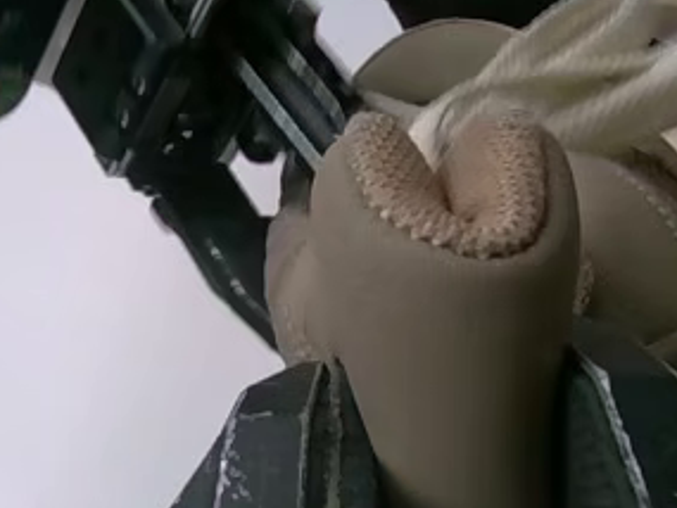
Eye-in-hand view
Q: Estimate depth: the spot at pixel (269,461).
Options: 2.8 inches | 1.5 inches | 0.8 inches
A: 2.8 inches
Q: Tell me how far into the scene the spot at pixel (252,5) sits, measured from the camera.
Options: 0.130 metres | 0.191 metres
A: 0.191 metres
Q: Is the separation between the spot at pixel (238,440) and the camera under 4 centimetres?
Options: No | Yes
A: No
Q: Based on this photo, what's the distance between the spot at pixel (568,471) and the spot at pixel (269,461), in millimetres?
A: 25 millimetres
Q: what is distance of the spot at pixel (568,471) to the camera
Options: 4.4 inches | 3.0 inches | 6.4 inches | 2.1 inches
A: 3.0 inches
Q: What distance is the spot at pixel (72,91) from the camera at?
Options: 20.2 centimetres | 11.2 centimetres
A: 20.2 centimetres
